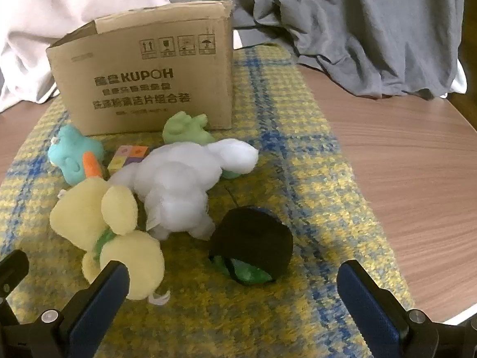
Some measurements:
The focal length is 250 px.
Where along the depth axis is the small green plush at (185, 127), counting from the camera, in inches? 10.4 inches
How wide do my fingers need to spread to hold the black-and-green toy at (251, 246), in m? 0.060 meters
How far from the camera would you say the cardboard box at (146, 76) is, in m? 0.257 meters
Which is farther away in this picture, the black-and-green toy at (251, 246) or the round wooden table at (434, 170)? the round wooden table
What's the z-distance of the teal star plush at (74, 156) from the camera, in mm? 232 millimeters
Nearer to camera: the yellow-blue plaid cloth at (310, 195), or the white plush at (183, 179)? the white plush
